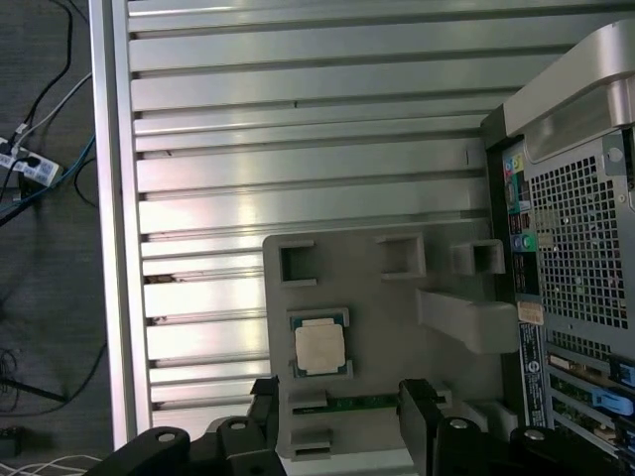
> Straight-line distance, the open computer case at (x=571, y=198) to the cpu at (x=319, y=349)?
9.1 in
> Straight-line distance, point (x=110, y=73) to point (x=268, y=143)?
6.6 in
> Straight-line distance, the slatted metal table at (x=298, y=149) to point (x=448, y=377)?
10.2 in
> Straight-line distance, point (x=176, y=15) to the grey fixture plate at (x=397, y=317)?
14.3 in
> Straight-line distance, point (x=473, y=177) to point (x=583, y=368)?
7.5 in
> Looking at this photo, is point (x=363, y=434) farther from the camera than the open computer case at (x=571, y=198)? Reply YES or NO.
YES
